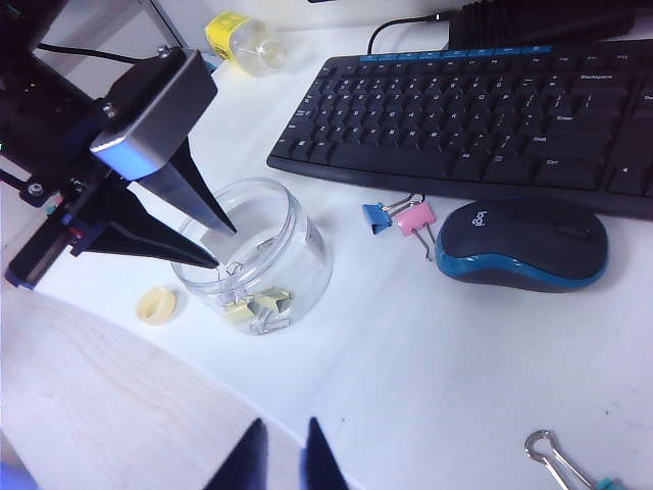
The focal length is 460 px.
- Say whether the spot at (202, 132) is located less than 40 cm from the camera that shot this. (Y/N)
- N.
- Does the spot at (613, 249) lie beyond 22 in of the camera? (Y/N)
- N.
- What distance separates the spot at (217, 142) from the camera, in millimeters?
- 556 mm.
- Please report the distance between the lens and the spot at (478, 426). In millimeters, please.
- 246 mm.
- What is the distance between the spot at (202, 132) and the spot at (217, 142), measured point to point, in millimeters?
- 47 mm.
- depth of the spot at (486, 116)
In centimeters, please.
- 35.0 cm.
